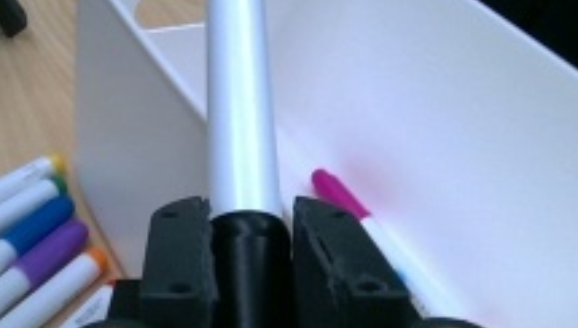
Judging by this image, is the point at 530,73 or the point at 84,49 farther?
the point at 530,73

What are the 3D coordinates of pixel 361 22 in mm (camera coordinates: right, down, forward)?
(41, -82, 360)

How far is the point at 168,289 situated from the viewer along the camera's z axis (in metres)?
0.074

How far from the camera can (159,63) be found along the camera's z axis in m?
0.196

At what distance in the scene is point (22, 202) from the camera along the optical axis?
0.297 meters

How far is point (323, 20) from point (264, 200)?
273 millimetres

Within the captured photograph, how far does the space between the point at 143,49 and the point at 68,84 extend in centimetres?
22.8

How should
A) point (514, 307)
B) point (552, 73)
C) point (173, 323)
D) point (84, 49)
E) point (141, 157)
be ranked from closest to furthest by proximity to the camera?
point (173, 323) → point (141, 157) → point (84, 49) → point (552, 73) → point (514, 307)

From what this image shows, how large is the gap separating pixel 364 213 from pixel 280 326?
279mm

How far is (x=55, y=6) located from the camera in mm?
467

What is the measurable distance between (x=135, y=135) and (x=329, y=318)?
170 millimetres

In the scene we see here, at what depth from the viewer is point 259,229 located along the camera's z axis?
0.347ft

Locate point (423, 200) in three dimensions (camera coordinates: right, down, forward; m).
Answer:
(0.076, 0.022, 0.353)

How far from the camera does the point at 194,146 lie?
19.1cm

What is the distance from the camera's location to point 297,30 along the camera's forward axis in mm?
376

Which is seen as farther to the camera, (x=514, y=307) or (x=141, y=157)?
(x=514, y=307)

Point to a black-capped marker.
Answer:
(240,95)

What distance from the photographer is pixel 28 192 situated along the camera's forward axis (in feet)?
0.993
